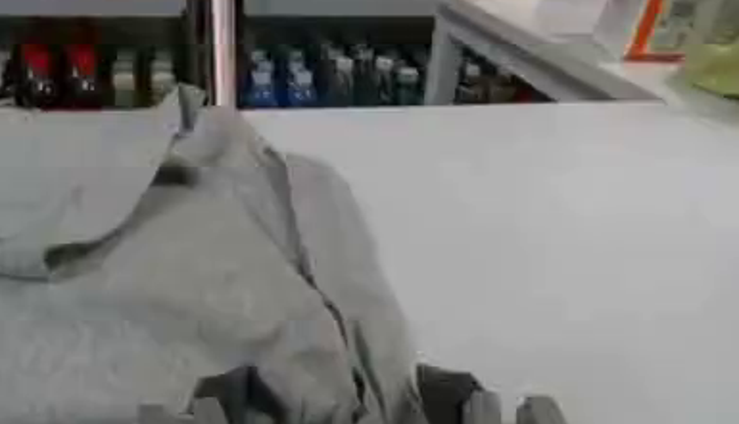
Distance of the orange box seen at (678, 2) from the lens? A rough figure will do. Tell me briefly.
It's about 68 cm away.
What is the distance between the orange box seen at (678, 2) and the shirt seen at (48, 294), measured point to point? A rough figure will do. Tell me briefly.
roughly 67 cm
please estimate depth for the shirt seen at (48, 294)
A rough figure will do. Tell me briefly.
Depth: 25 cm.
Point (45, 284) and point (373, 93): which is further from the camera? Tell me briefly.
I think point (373, 93).
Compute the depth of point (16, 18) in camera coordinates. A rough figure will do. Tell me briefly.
I'd estimate 120 cm.
